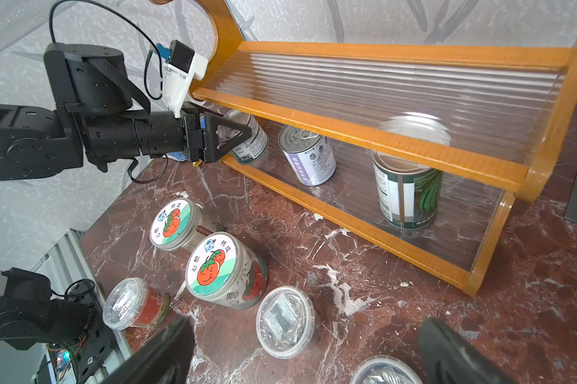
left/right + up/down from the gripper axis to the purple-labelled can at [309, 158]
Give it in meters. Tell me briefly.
Move 0.004 meters right and 0.033 meters down.
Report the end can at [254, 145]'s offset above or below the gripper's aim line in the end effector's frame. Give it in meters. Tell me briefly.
It's 0.035 meters down in the gripper's frame.
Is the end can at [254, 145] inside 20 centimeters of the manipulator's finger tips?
no
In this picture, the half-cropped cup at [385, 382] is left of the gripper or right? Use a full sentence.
The half-cropped cup at [385, 382] is positioned to the gripper's right.
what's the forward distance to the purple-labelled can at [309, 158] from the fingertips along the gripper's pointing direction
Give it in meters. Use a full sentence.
The along-axis distance from the fingertips to the purple-labelled can at [309, 158] works out to 0.282 meters.
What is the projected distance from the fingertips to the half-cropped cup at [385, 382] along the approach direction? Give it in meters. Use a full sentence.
Looking down the gripper's axis, the fingertips are behind the half-cropped cup at [385, 382] by 0.060 meters.
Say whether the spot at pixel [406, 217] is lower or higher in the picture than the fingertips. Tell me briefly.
In the picture, the spot at pixel [406, 217] appears higher than the fingertips.
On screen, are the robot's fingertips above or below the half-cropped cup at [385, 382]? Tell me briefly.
The robot's fingertips appear above the half-cropped cup at [385, 382] in the shot.
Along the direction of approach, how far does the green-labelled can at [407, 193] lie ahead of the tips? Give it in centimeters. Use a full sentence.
The approach depth from the fingertips to the green-labelled can at [407, 193] is about 16.4 centimeters.
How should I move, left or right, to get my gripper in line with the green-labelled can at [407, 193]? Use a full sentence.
With the gripper as reference, the green-labelled can at [407, 193] sits to the right.
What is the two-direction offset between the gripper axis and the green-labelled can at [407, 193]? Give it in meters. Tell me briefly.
Go 0.106 meters right and 0.028 meters down.
